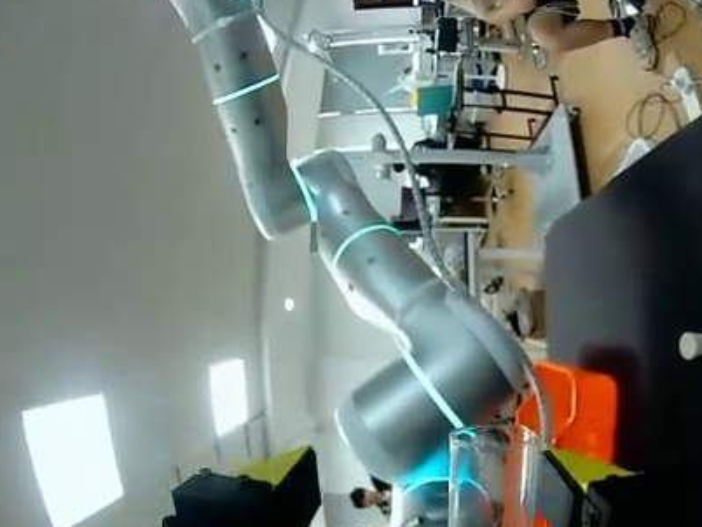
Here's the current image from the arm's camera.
Operator: Guess how far the point at (379, 156) is from the lens. (Unit: m) Leave out the unit.
Robot: 2.18
Operator: ok so the point at (550, 348) and the point at (591, 53), which one is further away from the camera in this shot
Robot: point at (591, 53)
Operator: How far does the camera sit from the point at (178, 421)? (Unit: m) Leave out the unit.
Robot: 2.25
Operator: the camera and the point at (344, 124) less than 3.8m apart?
Robot: no
Operator: Depth reading at the point at (261, 280)? (Unit: m) Leave out the unit.
Robot: 3.91
